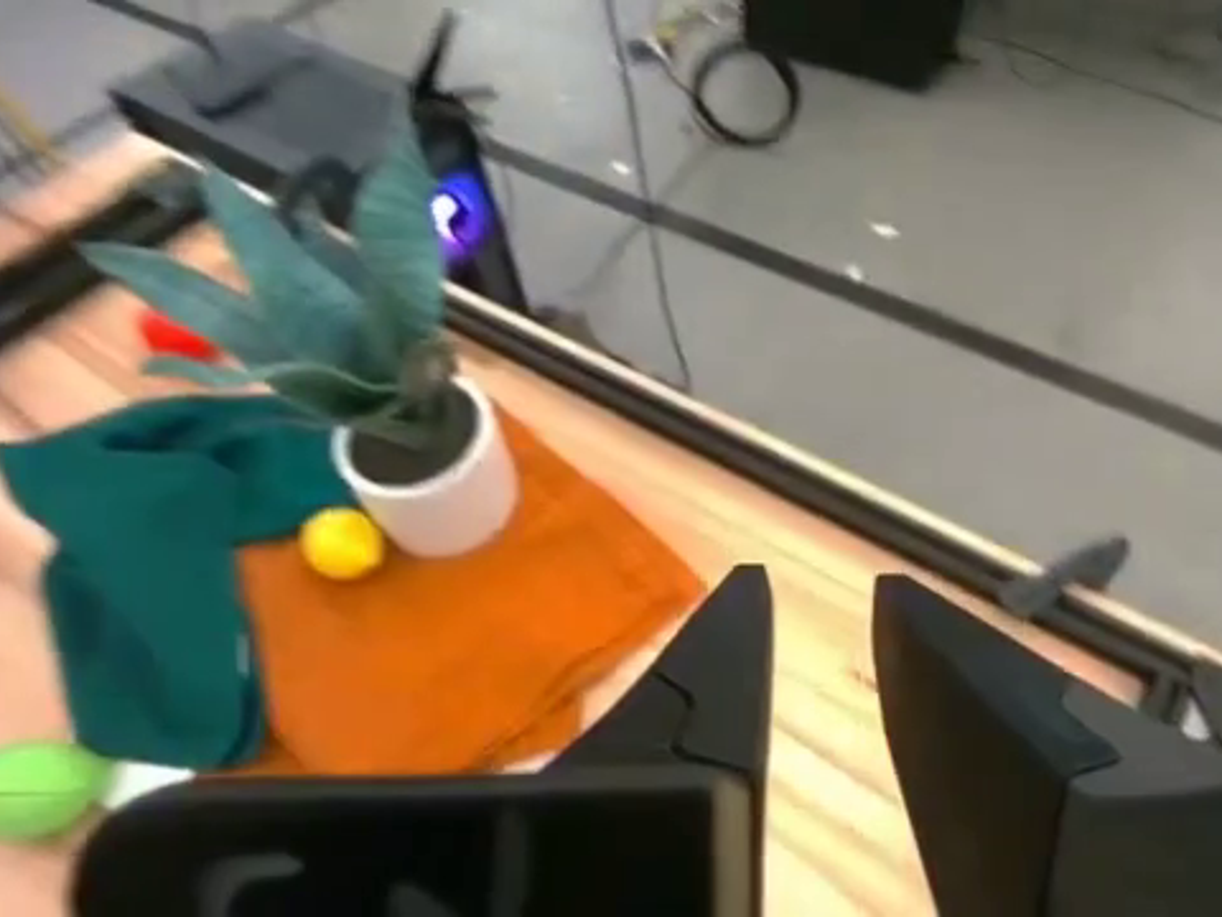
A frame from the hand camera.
width of the yellow toy lemon at (339, 536) (centimetres) ... 4.9
deeper of the green fruit and the teal cloth at (182, 480) ... teal cloth
